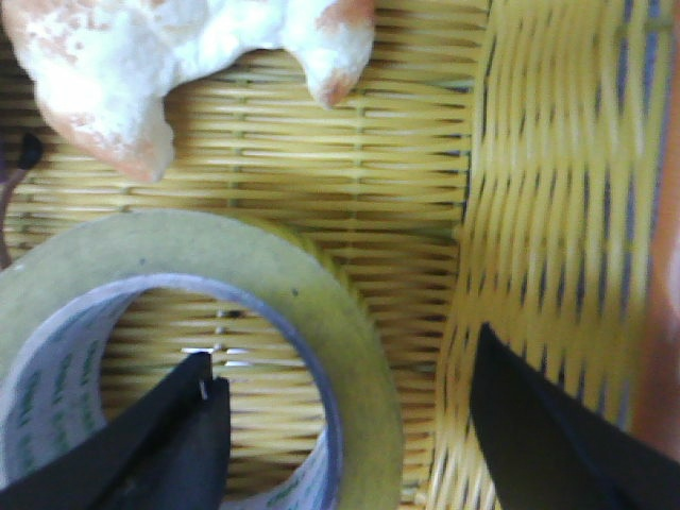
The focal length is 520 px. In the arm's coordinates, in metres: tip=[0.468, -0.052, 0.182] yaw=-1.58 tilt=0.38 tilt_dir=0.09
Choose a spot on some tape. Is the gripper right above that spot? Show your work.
Tape: pixel (65, 294)
Spot straight below the gripper: (350, 380)
Offset right in the image: about -0.065 m
Offset up in the image: about 0.021 m
Image right, in the arm's axes = (cos(yaw), sin(yaw)) = (cos(-1.58), sin(-1.58)) = (-0.009, -1.000)
Image up, in the arm's axes = (-sin(yaw), cos(yaw)) = (1.000, -0.009)
Move = offset right * image right + offset up * image up = -0.065 * (-0.009, -1.000) + 0.021 * (1.000, -0.009) = (0.022, 0.065) m
Goal = tip + move = (0.468, -0.052) + (0.022, 0.065) = (0.490, 0.013) m
Length of the move = sqrt(0.022^2 + 0.065^2) = 0.069 m
Lined up (within 0.02 m)? 0.069 >= 0.02, so no
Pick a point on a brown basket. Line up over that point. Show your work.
Brown basket: pixel (478, 185)
Spot straight below the gripper: (350, 380)
Offset right in the image: about 0.041 m
Offset up in the image: about 0.050 m
Image right, in the arm's axes = (cos(yaw), sin(yaw)) = (cos(-1.58), sin(-1.58)) = (-0.009, -1.000)
Image up, in the arm's axes = (-sin(yaw), cos(yaw)) = (1.000, -0.009)
Move = offset right * image right + offset up * image up = 0.041 * (-0.009, -1.000) + 0.050 * (1.000, -0.009) = (0.050, -0.041) m
Goal = tip + move = (0.468, -0.052) + (0.050, -0.041) = (0.518, -0.093) m
Length of the move = sqrt(0.050^2 + (-0.041)^2) = 0.065 m
Lined up to begin with (within 0.02 m)? 0.065 >= 0.02, so no
